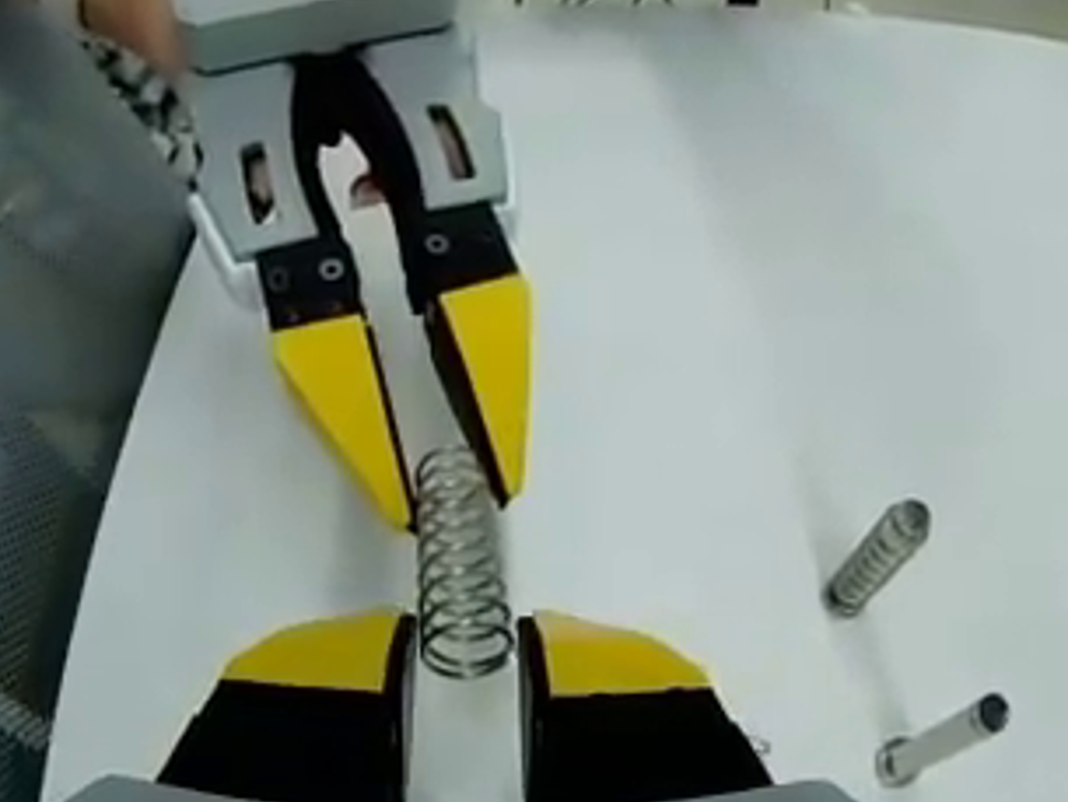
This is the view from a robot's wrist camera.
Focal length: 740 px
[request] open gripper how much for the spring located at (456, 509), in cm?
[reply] ~1.6 centimetres
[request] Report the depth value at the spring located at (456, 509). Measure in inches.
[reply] ~5.6 inches
